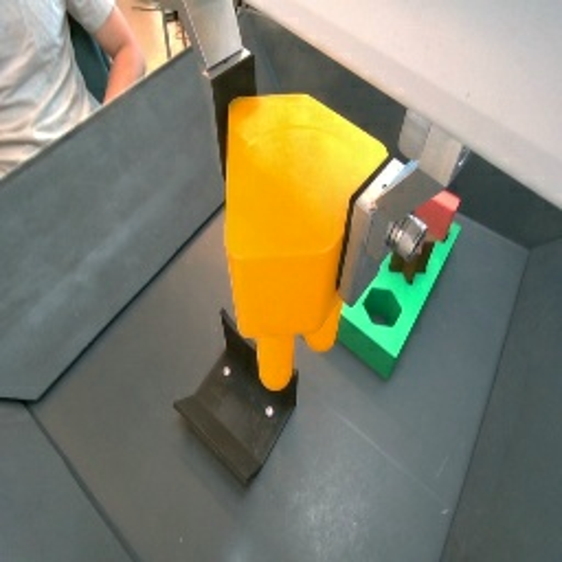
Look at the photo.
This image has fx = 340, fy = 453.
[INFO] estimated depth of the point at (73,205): 52cm
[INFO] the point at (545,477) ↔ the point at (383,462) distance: 16cm
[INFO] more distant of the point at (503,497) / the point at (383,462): the point at (383,462)
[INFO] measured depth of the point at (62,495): 39cm
